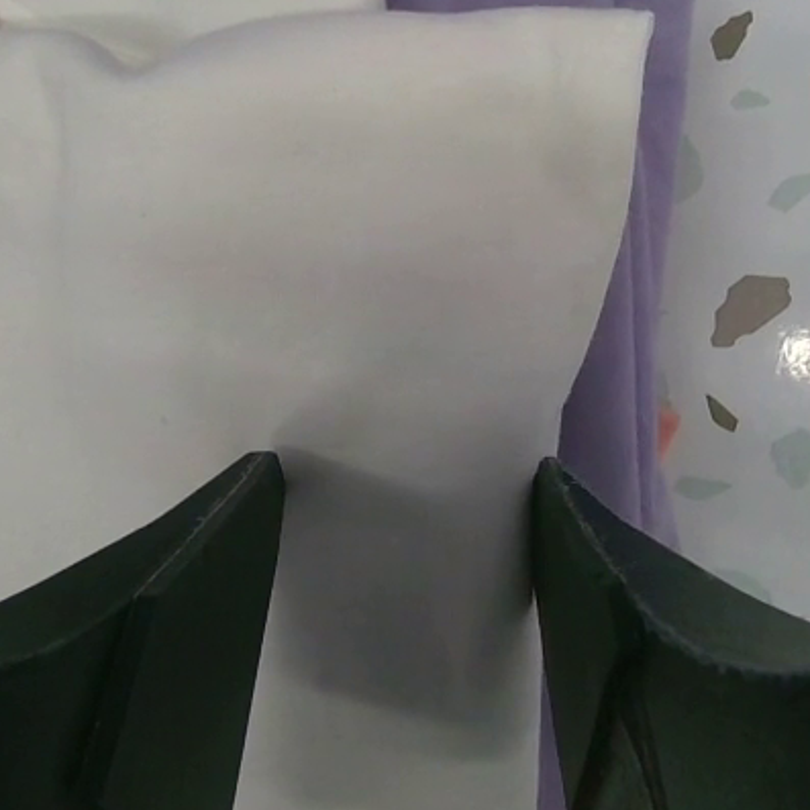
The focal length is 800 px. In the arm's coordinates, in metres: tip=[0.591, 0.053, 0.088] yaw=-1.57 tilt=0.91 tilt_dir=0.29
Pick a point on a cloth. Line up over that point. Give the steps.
Cloth: pixel (90, 266)
Spot straight below the gripper: (415, 465)
Error right in the picture: about -0.078 m
Error up in the picture: about 0.041 m
Picture right, in the arm's axes = (cos(yaw), sin(yaw)) = (cos(-1.57), sin(-1.57)) = (0.001, -1.000)
Picture up, in the arm's axes = (-sin(yaw), cos(yaw)) = (1.000, 0.001)
Move = error right * picture right + error up * picture up = -0.078 * (0.001, -1.000) + 0.041 * (1.000, 0.001) = (0.041, 0.078) m
Target = tip + move = (0.591, 0.053) + (0.041, 0.078) = (0.632, 0.131) m
Length of the move = sqrt(0.041^2 + 0.078^2) = 0.088 m
Lined up before the move (within 0.02 m)? 0.088 >= 0.02, so no
